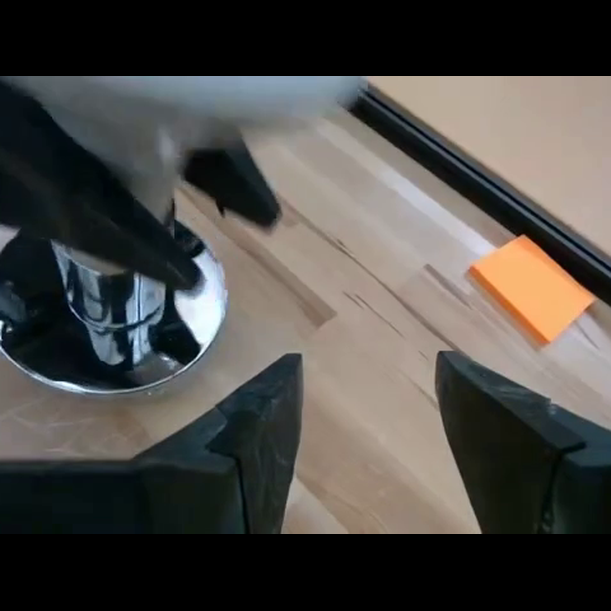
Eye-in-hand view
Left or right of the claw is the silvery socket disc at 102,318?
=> left
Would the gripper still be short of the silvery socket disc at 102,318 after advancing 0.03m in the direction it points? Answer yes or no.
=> yes
